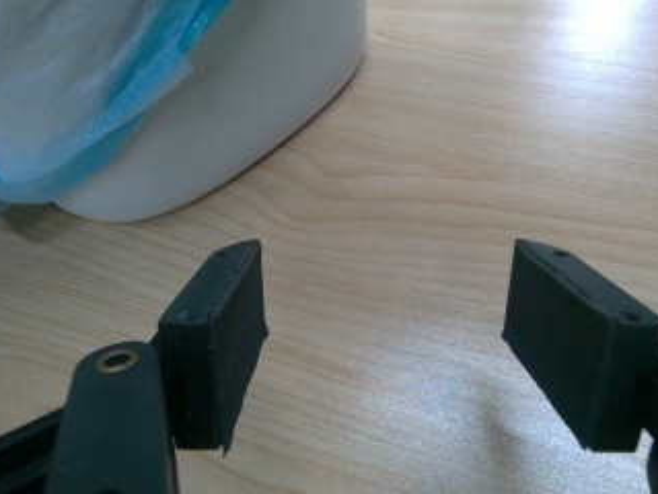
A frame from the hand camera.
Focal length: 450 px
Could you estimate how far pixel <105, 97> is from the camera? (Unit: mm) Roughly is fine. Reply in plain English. Roughly 132 mm from the viewpoint.
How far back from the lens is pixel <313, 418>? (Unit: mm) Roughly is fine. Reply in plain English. It's 128 mm away.
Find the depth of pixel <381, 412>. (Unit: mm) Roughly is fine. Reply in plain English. Pixel <381, 412> sits about 126 mm away.
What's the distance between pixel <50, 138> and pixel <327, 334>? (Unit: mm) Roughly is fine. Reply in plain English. The distance is about 103 mm.
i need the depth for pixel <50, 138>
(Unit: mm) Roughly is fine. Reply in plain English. Its depth is about 137 mm.
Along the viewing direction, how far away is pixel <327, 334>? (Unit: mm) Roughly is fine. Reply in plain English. 143 mm, roughly.
